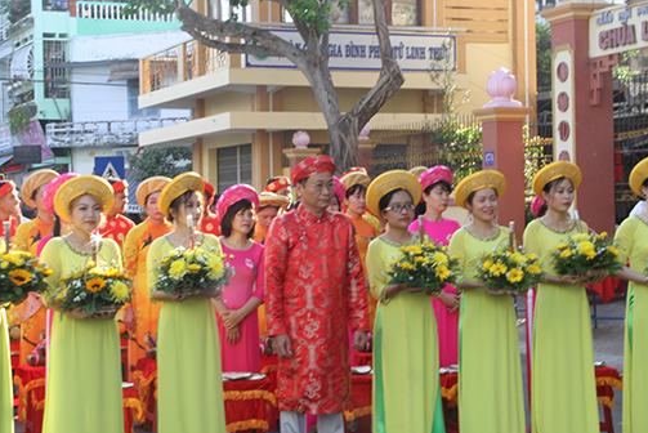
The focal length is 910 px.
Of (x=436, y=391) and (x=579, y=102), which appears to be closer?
(x=436, y=391)

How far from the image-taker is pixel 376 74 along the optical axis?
20738 mm

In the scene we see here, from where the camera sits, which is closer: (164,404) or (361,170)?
(164,404)

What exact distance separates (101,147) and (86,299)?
2923 centimetres

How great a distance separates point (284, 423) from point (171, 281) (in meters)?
1.14

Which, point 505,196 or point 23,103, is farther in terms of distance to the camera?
point 23,103

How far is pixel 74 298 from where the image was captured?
16.8ft

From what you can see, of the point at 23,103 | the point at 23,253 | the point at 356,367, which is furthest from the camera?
the point at 23,103

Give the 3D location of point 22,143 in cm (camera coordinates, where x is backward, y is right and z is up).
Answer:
(-3531, -1193, 288)

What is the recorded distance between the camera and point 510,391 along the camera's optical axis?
5.86m

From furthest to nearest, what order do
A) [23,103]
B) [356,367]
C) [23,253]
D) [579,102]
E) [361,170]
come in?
[23,103] > [579,102] > [361,170] > [356,367] > [23,253]

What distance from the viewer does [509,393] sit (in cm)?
585

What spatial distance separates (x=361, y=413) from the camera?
253 inches

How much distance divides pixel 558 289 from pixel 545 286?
8cm

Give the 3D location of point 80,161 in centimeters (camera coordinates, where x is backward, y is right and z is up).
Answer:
(-3397, -924, 208)

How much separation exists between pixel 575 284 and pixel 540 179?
832 millimetres

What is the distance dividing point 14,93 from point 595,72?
3034cm

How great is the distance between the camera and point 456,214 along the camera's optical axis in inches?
639

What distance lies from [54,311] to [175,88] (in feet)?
56.4

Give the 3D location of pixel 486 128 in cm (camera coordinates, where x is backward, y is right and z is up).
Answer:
(-1353, 240, 131)

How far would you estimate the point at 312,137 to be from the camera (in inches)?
820

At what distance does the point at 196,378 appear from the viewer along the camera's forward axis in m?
5.55

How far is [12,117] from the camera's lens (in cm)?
3485
